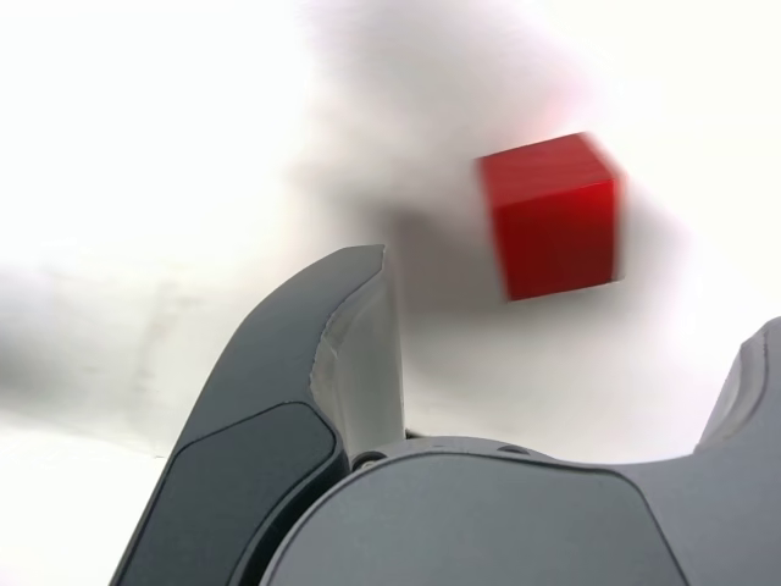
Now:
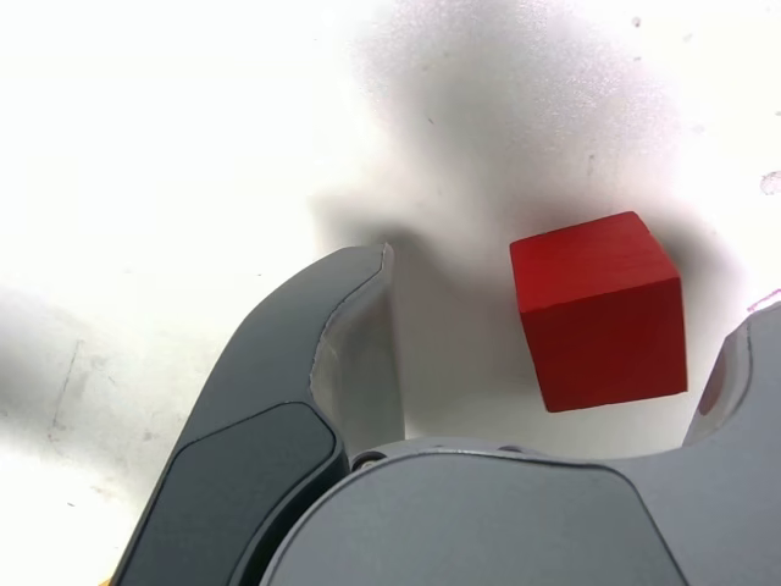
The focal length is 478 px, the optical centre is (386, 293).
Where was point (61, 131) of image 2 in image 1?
[153, 63]
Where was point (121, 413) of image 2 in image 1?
[209, 352]
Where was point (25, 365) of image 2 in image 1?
[113, 316]
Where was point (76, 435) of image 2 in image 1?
[163, 382]
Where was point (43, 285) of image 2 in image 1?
[132, 229]
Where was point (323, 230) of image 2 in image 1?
[412, 133]
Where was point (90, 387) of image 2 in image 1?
[179, 330]
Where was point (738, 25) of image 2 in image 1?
out of view
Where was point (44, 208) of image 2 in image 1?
[135, 147]
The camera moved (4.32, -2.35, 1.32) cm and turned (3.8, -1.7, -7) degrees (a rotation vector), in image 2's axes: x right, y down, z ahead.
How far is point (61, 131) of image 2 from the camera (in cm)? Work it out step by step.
Match in image 1: (153, 63)
Lens distortion: small
Without the rotation = (153, 63) rotated by (-3.8, 1.7, 7) degrees = (203, 79)
Shift in x = 203 - 61 = 142 px
Pixels from centre = 203 - 386 = -183 px
Depth = (focal length * move right - pixels from centre * move ahead) / shift = (478 * 4.32 - (-183) * 1.32) / 142 = (2064.96 - (-241.56)) / 142 = 2306.52 / 142 = 16.2 cm
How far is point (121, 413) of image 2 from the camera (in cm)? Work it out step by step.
Match in image 1: (209, 352)
Lens distortion: small
Without the rotation = (209, 352) rotated by (-3.8, 1.7, 7) degrees = (216, 362)
Shift in x = 216 - 121 = 95 px
Pixels from centre = 216 - 386 = -170 px
Depth = (focal length * move right - pixels from centre * move ahead) / shift = (478 * 4.32 - (-170) * 1.32) / 95 = (2064.96 - (-224.4)) / 95 = 2289.36 / 95 = 24.1 cm
